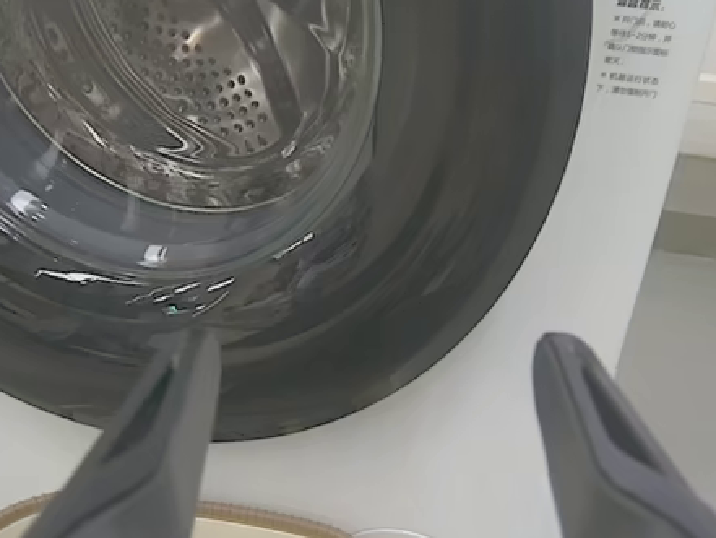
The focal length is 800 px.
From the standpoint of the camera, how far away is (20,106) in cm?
49.2

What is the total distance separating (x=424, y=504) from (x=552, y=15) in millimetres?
338

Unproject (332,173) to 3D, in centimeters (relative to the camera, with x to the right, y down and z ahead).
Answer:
(-1.6, -5.3, 44.7)

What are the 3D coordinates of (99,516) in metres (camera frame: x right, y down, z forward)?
(-0.025, 0.024, 0.076)

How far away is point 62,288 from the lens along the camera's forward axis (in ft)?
1.554

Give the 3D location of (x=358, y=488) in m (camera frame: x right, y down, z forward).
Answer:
(-0.002, 0.149, 0.539)

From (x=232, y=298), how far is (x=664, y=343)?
2.424 ft

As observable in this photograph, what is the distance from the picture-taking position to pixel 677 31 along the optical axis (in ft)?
1.217

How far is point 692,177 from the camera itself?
4.385 ft

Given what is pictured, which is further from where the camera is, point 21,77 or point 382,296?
point 21,77

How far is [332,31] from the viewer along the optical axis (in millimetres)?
416

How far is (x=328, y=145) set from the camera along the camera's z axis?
44.6 cm

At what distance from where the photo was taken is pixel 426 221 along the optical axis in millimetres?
396

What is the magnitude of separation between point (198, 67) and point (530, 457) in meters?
0.311

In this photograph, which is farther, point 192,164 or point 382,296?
point 192,164

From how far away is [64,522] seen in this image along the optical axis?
7.6 cm

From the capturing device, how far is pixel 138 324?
46.6 centimetres

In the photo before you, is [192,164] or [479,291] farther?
[192,164]

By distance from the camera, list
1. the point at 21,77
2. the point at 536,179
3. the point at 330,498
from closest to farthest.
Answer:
the point at 536,179 < the point at 21,77 < the point at 330,498

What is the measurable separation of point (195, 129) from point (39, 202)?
0.115 metres

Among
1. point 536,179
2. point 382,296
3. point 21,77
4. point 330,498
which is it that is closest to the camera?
point 536,179

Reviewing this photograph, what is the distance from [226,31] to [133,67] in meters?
0.065

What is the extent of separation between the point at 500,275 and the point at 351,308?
85 millimetres
